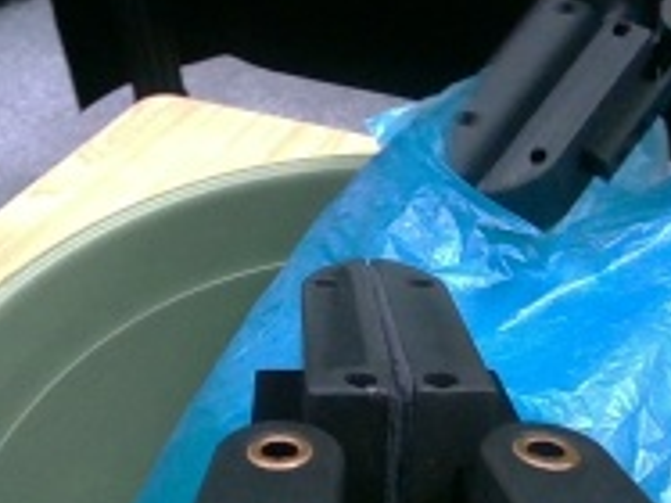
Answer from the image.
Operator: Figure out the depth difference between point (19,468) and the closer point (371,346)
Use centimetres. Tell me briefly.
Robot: Looks like 10.6 centimetres.
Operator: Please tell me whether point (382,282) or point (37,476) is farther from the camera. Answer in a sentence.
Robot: It's point (37,476).
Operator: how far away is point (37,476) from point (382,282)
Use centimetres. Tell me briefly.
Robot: ~13.7 centimetres
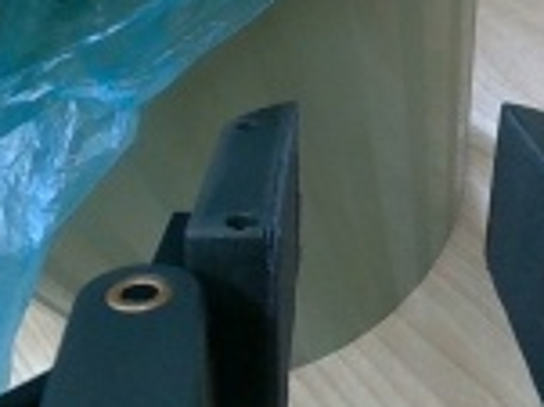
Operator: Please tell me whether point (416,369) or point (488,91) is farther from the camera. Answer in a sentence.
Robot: It's point (488,91).
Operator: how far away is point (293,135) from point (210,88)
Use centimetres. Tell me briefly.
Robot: ~6.8 centimetres
